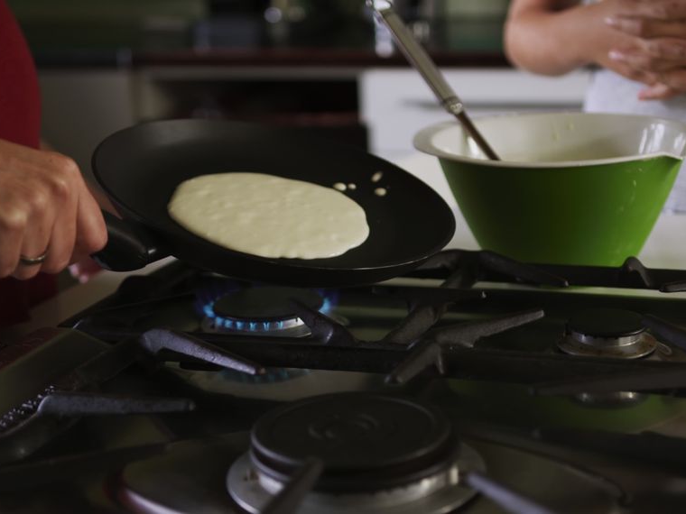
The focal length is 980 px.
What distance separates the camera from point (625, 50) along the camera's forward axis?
101cm

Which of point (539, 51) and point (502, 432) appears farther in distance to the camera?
point (539, 51)

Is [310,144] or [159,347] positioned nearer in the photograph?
[159,347]

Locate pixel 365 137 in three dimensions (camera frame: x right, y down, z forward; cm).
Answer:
(5, -27, 220)

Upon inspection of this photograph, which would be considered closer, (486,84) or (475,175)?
(475,175)

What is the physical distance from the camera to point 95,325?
1.91 feet

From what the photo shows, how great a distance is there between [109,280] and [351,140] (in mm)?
1446

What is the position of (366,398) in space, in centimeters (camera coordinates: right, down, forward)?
(1, 6, 44)

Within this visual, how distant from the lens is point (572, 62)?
43.6 inches

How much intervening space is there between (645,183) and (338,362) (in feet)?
1.04

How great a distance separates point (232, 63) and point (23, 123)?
4.50 ft

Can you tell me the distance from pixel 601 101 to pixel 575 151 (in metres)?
0.32

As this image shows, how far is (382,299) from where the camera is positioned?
69cm

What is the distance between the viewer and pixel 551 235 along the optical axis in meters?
0.73

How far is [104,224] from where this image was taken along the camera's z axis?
0.57 meters

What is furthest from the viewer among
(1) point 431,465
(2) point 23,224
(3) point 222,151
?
(3) point 222,151

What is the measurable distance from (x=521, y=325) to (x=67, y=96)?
1934 mm

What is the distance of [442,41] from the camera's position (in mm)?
2261

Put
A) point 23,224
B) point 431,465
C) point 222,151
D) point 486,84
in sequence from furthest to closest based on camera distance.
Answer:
point 486,84 → point 222,151 → point 23,224 → point 431,465

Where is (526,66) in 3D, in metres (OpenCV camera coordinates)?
(0.23, -0.24, 1.21)

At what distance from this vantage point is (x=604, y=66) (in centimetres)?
108

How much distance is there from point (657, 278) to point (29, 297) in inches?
20.9

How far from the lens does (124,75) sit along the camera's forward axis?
2.26 meters
